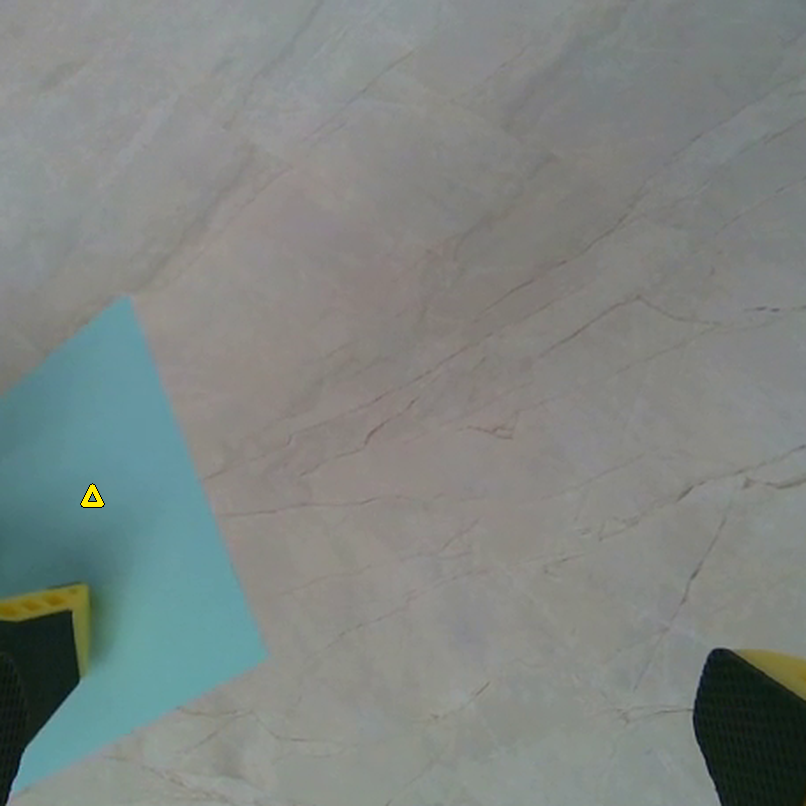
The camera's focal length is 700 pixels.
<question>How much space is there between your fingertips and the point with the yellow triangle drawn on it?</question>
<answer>Measured from the fingertips, the point with the yellow triangle drawn on it is 27.3 cm away.</answer>
